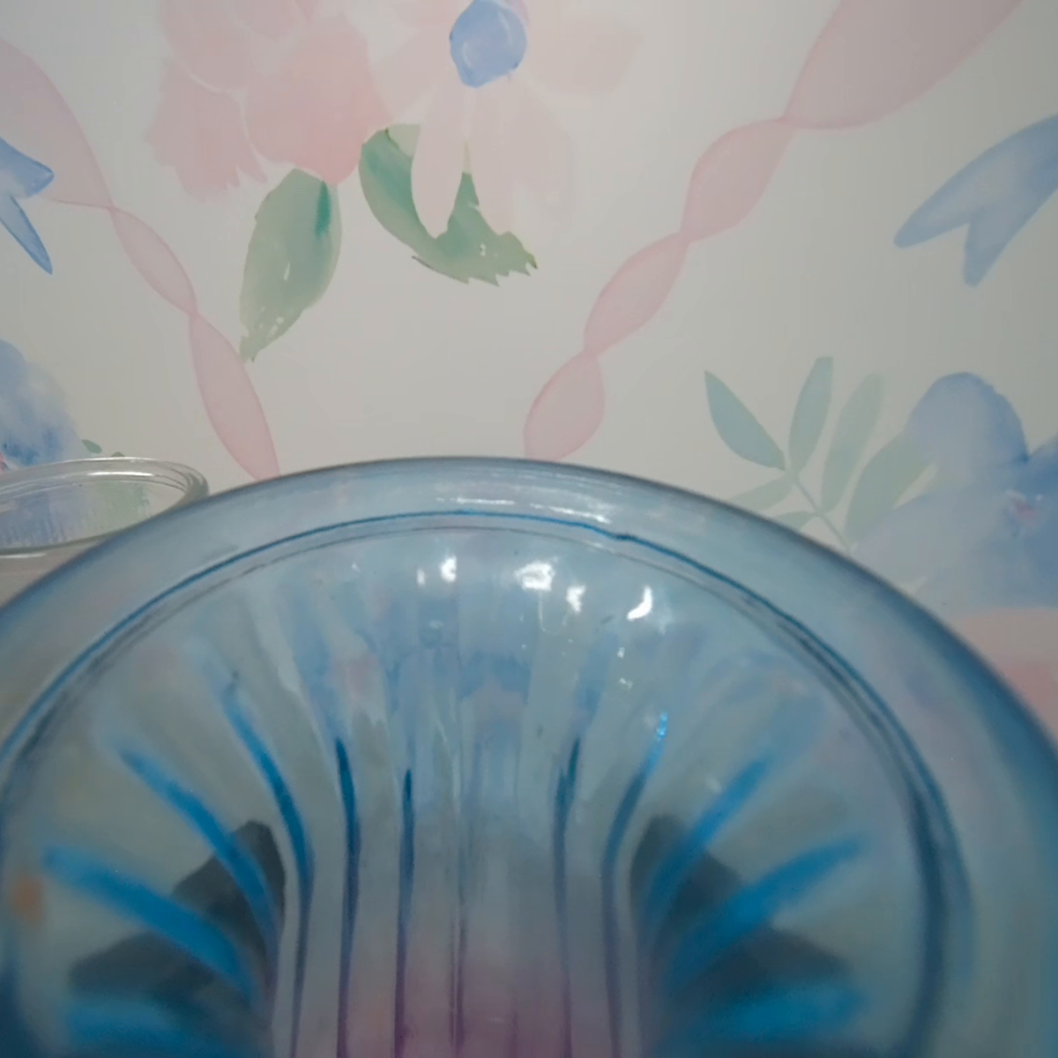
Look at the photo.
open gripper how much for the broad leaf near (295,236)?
4.4cm
